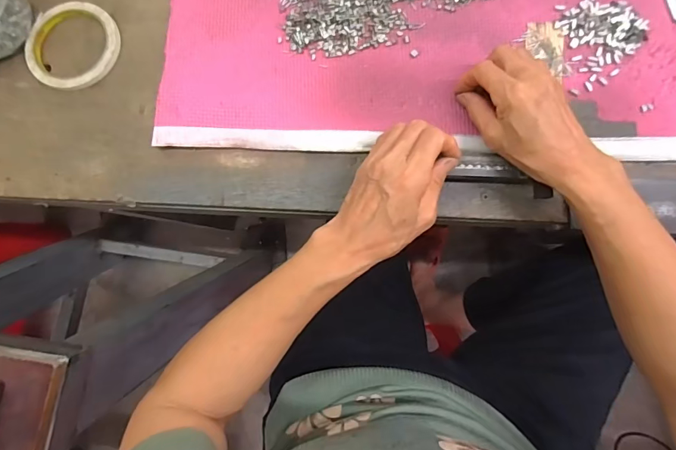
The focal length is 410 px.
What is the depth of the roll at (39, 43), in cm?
44.0
